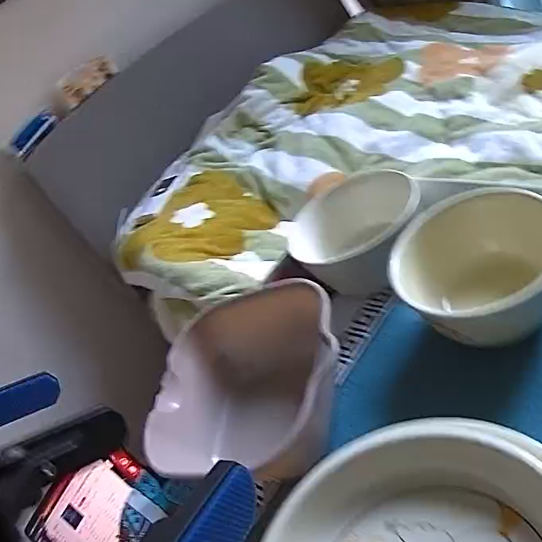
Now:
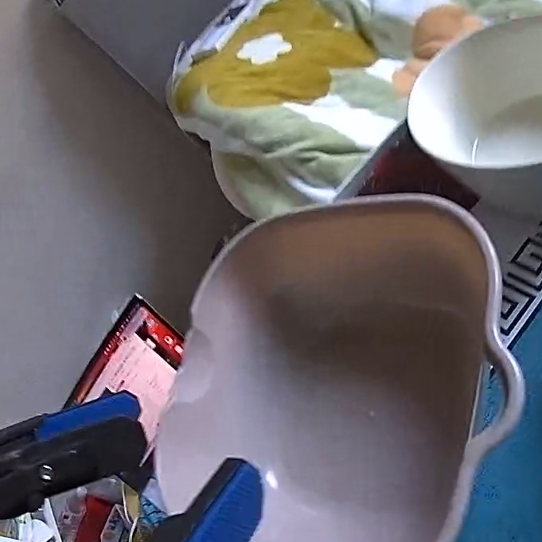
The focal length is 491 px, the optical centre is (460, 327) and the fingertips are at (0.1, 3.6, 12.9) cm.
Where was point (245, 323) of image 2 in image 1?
[200, 374]
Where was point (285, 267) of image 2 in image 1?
[221, 335]
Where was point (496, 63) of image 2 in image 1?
[341, 206]
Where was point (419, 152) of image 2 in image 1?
[296, 264]
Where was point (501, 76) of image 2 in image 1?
[344, 214]
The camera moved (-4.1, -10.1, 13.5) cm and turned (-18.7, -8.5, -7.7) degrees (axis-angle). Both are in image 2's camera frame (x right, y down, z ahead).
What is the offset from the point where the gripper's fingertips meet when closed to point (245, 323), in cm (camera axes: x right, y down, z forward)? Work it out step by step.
Same point in image 1: (200, 374)
Lens distortion: large, but it mostly cancels out here
With the camera's turn undone = (200, 374) rotated by (18.7, 8.5, 7.7) degrees = (288, 184)
Disparity in y = 184 − 323 = -139 px
Pixels from centre = 184 − 327 = -143 px
Depth = (focal length × move down − pixels from centre × move ahead) ÷ disparity = (491 × (-10.1) − (-143) × 13.5) ÷ (-139) = (-4959.1 − (-1930.5)) ÷ (-139) = -3028.6 ÷ (-139) = 21.8 cm
Right of the camera ≈ -10.2 cm
Down from the camera ≈ -0.2 cm
Offset = (right, down, depth) − fingertips = (-10.2, -0.2, 21.8) − (0.1, 3.6, 12.9) = (-10.3, -3.8, 8.9) cm
Between the fingers? no
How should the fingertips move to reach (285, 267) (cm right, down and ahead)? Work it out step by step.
Same point in image 1: (221, 335)
Lens distortion: large, but it mostly cancels out here
With the camera's turn undone = (221, 335) rotated by (18.7, 8.5, 7.7) degrees = (307, 146)
Disparity in y = 146 − 267 = -121 px
Pixels from centre = 146 − 327 = -181 px
Depth = (focal length × move down − pixels from centre × move ahead) ÷ disparity = (491 × (-10.1) − (-181) × 13.5) ÷ (-121) = (-4959.1 − (-2443.5)) ÷ (-121) = -2515.6 ÷ (-121) = 20.8 cm
Right of the camera ≈ -7.8 cm
Down from the camera ≈ -2.7 cm
Offset = (right, down, depth) − fingertips = (-7.8, -2.7, 20.8) − (0.1, 3.6, 12.9) = (-7.9, -6.3, 7.9) cm
Between the fingers? no
